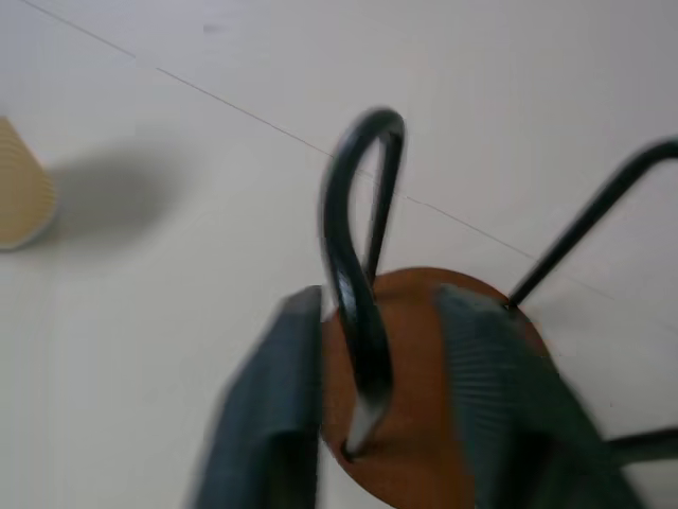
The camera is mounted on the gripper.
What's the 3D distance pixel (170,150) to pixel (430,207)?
Best guess: 16.6 cm.
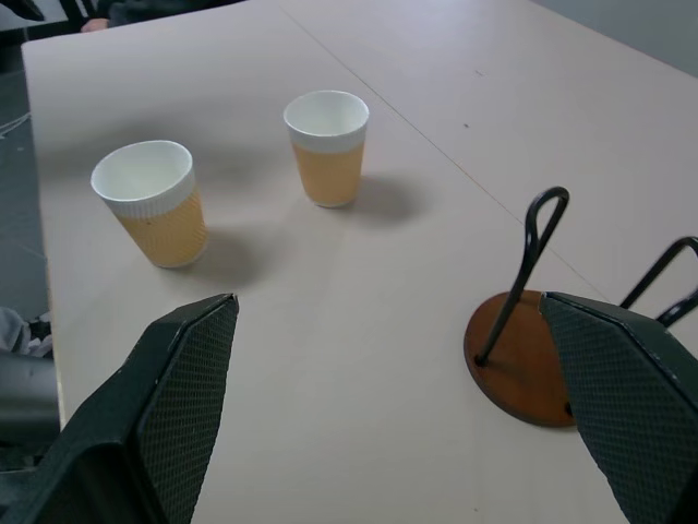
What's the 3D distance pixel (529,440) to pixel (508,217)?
Best guess: 20.4 cm.
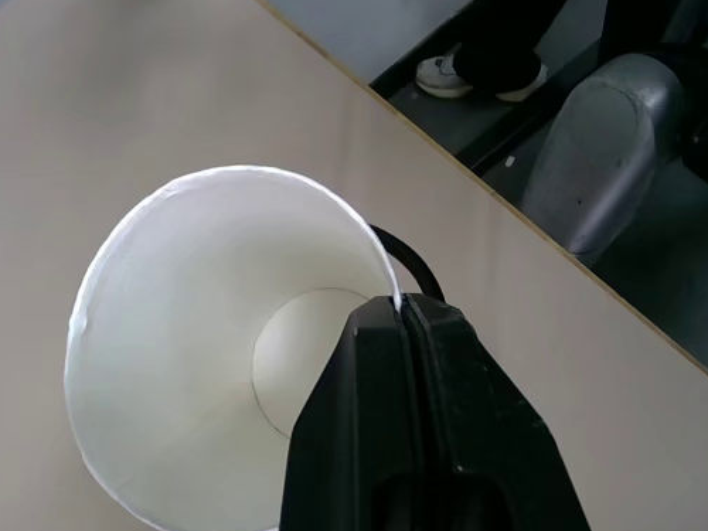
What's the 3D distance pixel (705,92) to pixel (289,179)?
Best guess: 39.3 cm.
